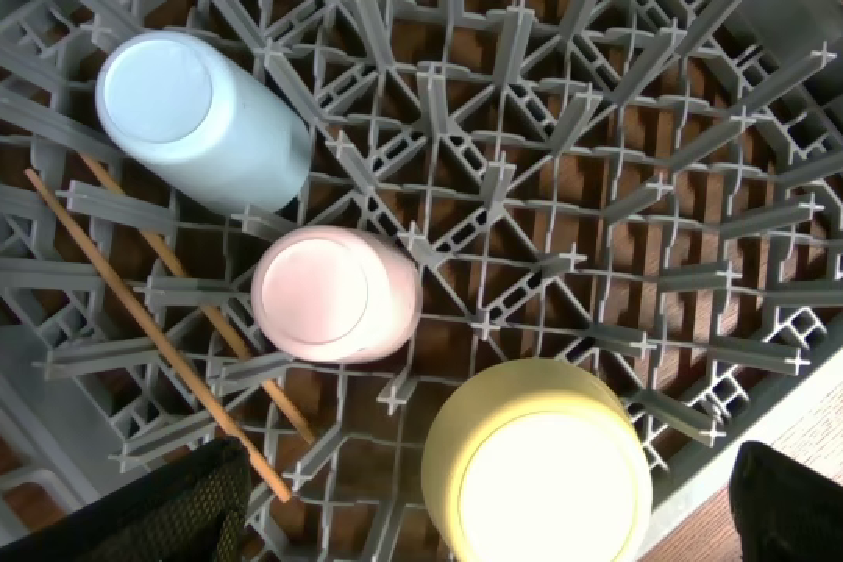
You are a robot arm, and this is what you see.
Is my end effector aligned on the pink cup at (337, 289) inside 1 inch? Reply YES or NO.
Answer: NO.
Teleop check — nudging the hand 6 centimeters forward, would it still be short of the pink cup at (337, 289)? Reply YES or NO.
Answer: YES.
